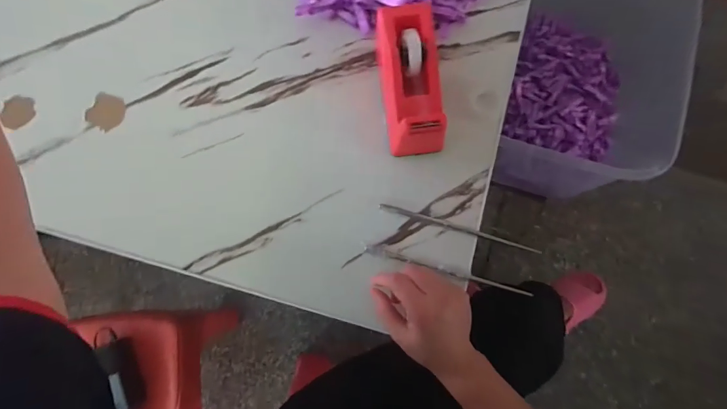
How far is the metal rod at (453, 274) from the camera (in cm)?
41.1
